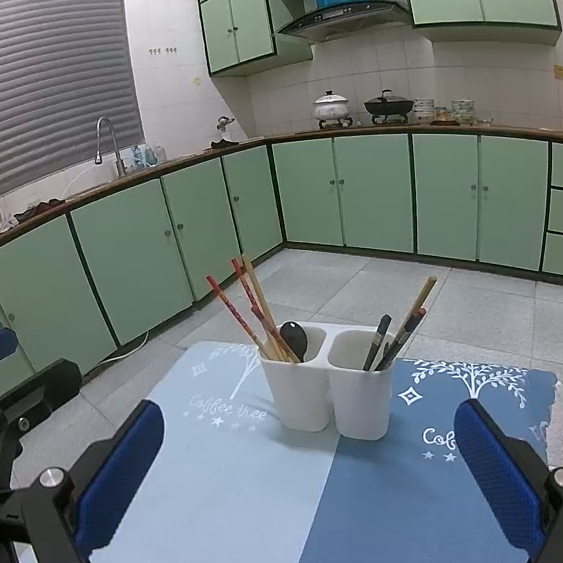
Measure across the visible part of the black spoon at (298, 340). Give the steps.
Physical span ≈ 4.3 cm
Endpoints: (285, 323), (306, 351)
Span in the image = √((306 - 285)² + (351 - 323)²) = 35 px
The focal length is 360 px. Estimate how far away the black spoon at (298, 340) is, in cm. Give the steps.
Depth = focal length · physical span / span in the image = 360 · 4.3 / 35 = 44.2 cm
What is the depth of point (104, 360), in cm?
146.5
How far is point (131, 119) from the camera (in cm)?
179.1
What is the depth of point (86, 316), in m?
1.343
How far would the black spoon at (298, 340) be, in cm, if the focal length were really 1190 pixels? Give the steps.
Depth = focal length · physical span / span in the image = 1190 · 4.3 / 35 = 146.2 cm
